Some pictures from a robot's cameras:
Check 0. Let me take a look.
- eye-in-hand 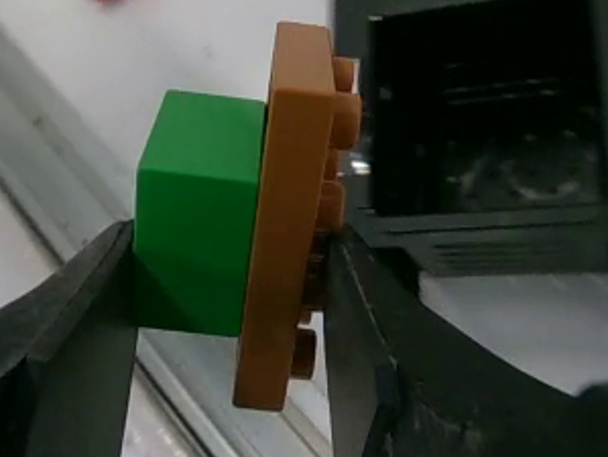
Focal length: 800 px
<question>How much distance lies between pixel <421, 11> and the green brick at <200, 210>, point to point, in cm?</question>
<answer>18.0</answer>
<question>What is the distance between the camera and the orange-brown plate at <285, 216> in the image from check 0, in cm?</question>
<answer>12.5</answer>
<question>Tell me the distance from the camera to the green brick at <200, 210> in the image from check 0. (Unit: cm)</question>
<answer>12.5</answer>
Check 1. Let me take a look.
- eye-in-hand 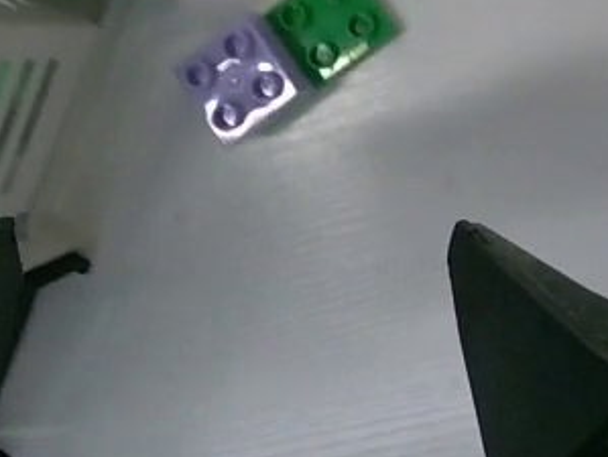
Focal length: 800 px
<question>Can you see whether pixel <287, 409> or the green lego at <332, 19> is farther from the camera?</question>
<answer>pixel <287, 409></answer>
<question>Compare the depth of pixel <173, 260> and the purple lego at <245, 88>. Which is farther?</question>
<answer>pixel <173, 260></answer>
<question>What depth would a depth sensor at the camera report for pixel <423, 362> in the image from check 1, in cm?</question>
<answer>28.4</answer>
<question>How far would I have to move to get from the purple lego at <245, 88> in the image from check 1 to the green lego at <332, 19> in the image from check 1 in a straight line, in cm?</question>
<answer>3.7</answer>
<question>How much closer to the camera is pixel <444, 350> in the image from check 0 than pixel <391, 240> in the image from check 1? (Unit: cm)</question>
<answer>18.9</answer>
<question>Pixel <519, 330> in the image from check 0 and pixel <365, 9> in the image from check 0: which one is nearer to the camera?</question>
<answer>pixel <365, 9> in the image from check 0</answer>
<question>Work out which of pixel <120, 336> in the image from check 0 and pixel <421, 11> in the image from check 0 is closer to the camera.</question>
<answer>pixel <120, 336> in the image from check 0</answer>
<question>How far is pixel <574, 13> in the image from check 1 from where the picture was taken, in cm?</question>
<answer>24.5</answer>
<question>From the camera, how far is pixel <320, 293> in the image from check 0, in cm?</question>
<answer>13.5</answer>
